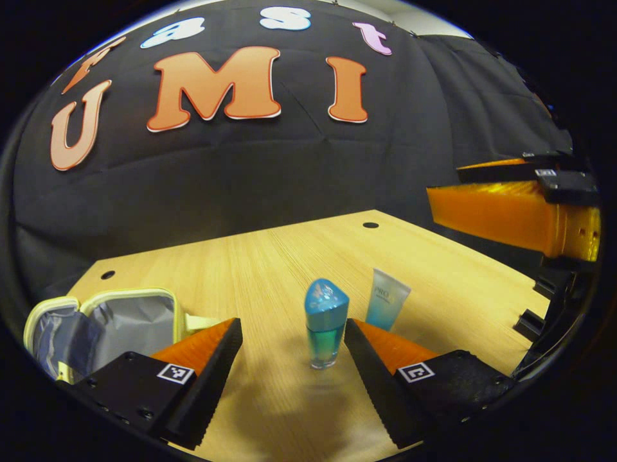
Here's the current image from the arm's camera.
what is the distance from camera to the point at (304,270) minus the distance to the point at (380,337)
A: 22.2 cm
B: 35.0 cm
B

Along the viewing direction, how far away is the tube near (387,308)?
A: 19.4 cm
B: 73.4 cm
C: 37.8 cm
A

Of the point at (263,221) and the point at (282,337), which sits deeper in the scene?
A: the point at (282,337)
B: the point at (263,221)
B

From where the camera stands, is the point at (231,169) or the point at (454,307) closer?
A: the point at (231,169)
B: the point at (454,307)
B

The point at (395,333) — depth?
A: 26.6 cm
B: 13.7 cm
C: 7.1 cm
A

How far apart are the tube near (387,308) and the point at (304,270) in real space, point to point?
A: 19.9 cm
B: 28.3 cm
B

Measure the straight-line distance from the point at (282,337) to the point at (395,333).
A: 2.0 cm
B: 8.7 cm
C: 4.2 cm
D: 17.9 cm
D

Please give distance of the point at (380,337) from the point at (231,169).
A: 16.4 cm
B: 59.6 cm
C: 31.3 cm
B

